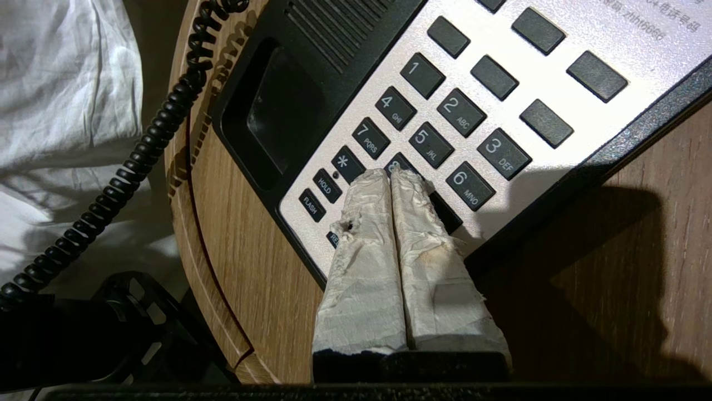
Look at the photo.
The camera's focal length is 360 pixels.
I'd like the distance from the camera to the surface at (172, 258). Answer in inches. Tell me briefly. Measured from the camera, the surface at (172, 258) is 19.3 in away.
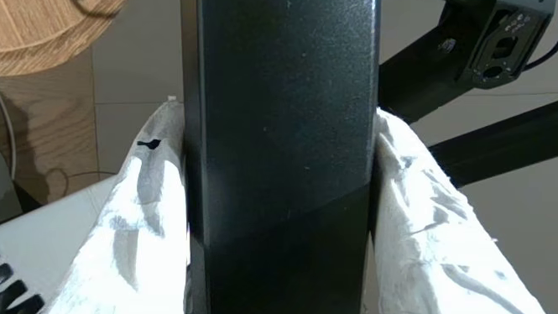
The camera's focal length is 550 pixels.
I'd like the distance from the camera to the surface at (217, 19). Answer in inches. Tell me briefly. Measured from the camera, the surface at (217, 19) is 4.3 in away.
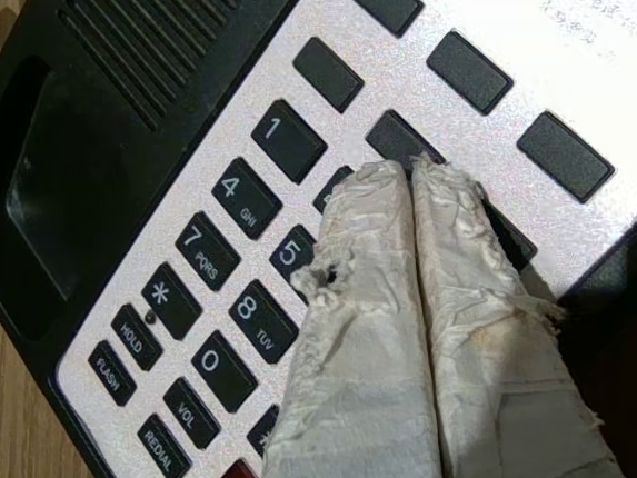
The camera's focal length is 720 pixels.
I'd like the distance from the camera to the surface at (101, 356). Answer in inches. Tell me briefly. Measured from the camera, the surface at (101, 356) is 7.1 in away.
